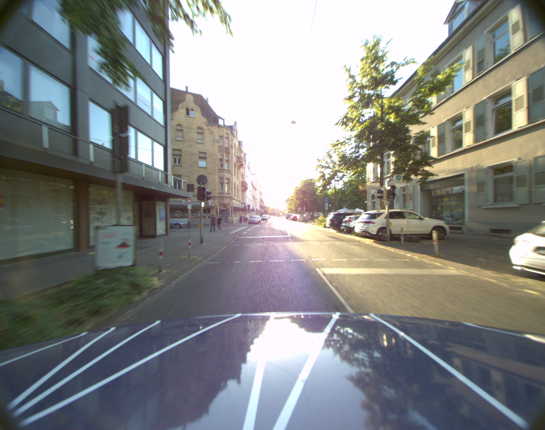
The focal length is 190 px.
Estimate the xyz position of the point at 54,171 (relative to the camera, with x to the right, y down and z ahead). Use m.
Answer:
(-6.19, -1.29, 5.41)

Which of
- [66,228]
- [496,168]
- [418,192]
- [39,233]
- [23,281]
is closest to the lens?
[23,281]

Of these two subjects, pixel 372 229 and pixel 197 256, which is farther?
pixel 372 229

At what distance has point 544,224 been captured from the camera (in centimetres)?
874

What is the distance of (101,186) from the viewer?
788 cm

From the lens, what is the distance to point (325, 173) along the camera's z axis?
1020 inches

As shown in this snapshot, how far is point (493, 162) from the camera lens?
10748 millimetres

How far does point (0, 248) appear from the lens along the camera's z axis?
5283mm

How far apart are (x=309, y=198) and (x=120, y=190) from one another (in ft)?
120

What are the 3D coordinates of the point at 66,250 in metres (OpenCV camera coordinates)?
(-7.56, 1.21, 7.00)

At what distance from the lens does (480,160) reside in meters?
11.4

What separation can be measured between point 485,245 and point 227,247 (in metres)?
12.8

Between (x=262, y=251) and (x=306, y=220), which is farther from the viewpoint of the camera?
(x=306, y=220)

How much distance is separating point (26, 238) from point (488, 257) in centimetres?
1542

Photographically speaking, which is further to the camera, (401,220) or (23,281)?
(401,220)

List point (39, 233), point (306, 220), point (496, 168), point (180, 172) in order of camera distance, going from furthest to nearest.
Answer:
point (306, 220) > point (180, 172) > point (496, 168) > point (39, 233)

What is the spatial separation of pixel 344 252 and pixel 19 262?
35.9ft

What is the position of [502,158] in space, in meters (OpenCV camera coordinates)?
(12.31, -3.17, 10.29)

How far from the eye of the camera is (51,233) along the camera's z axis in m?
6.52

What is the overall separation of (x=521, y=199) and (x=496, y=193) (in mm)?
1538

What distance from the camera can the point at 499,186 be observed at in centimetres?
1086

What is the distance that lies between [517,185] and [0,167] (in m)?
19.9

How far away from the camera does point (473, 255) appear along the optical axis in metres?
7.12
